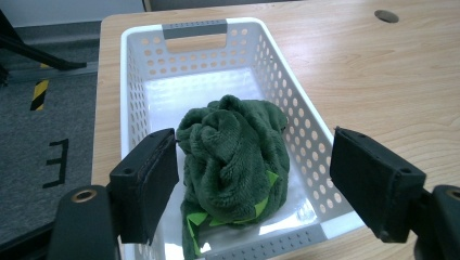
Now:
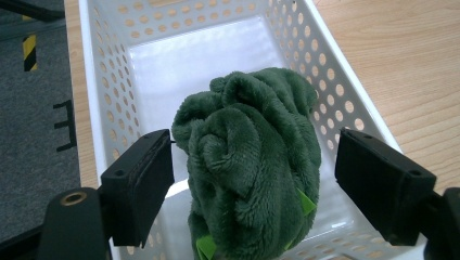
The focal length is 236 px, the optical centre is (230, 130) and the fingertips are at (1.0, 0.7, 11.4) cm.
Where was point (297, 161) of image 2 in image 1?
[267, 152]
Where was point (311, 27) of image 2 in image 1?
[282, 71]
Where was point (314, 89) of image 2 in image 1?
[285, 115]
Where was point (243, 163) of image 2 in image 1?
[227, 137]
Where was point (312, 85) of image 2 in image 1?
[284, 112]
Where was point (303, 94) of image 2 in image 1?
[276, 117]
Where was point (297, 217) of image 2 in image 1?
[265, 183]
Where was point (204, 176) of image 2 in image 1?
[200, 152]
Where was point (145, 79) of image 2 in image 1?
[156, 105]
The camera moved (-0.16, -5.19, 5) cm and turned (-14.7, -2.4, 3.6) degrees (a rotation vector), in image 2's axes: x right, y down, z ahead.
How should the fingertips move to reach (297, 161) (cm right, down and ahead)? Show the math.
In image 1: (267, 152)
Lens distortion: small
With the camera's turn undone = (267, 152) rotated by (14.7, 2.4, -3.6) degrees = (277, 88)
Shift in y = 88 - 161 = -73 px
Pixels from centre = 88 - 130 = -42 px
Depth = (focal length * move down - pixels from centre * move ahead) / shift = (236 * (-5.19) - (-42) * 5) / (-73) = (-1224.84 - (-210)) / (-73) = -1014.84 / (-73) = 13.9 cm
Right of the camera = (x - centre x) * depth / focal length = (297 - 230) * 13.9 / 236 = 3.9 cm
Down from the camera = (y - centre y) * depth / focal length = (161 - 130) * 13.9 / 236 = 1.8 cm
Offset = (right, down, depth) - fingertips = (3.9, 1.8, 13.9) - (1.0, 0.7, 11.4) = (2.9, 1.1, 2.5) cm
Between the fingers? no
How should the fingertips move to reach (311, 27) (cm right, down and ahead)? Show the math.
In image 1: (282, 71)
Lens distortion: small
With the camera's turn undone = (282, 71) rotated by (14.7, 2.4, -3.6) degrees = (292, -5)
Shift in y = -5 - 27 = -32 px
Pixels from centre = -5 - 130 = -135 px
Depth = (focal length * move down - pixels from centre * move ahead) / shift = (236 * (-5.19) - (-135) * 5) / (-32) = (-1224.84 - (-675)) / (-32) = -549.84 / (-32) = 17.2 cm
Right of the camera = (x - centre x) * depth / focal length = (311 - 230) * 17.2 / 236 = 5.9 cm
Down from the camera = (y - centre y) * depth / focal length = (27 - 130) * 17.2 / 236 = -7.5 cm
Offset = (right, down, depth) - fingertips = (5.9, -7.5, 17.2) - (1.0, 0.7, 11.4) = (4.9, -8.2, 5.8) cm
Between the fingers? no
